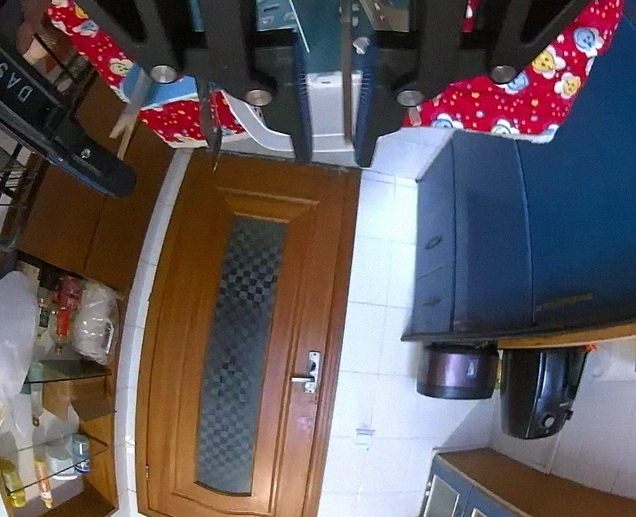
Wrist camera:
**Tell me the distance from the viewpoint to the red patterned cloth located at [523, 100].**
0.250 m

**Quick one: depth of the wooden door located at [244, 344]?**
1.251 m

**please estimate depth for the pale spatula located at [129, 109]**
0.154 m

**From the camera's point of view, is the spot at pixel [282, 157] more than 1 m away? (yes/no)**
Yes

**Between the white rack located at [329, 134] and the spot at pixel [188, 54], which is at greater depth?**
The white rack located at [329, 134]

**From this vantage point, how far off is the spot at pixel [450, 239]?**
1.003 m

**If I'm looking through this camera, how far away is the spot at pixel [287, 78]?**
0.070 m

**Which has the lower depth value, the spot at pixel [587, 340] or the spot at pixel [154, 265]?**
The spot at pixel [587, 340]

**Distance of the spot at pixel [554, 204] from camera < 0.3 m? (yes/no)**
No

